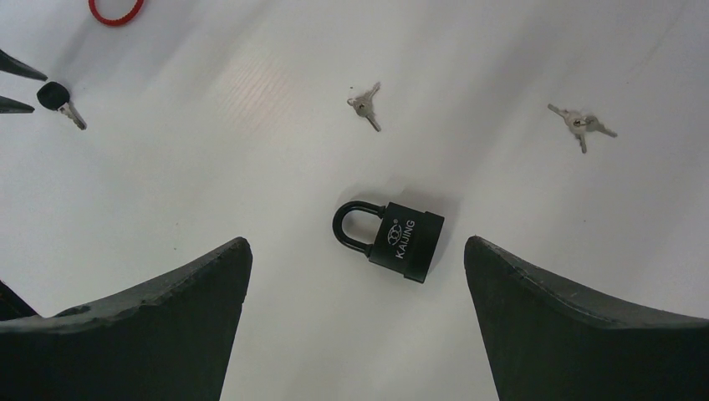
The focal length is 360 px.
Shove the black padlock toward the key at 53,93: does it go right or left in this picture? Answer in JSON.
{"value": "left"}
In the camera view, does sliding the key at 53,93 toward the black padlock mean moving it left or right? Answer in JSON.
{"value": "right"}
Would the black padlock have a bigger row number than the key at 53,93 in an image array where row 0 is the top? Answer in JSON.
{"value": "yes"}
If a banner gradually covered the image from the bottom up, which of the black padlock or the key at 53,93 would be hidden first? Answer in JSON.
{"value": "the black padlock"}
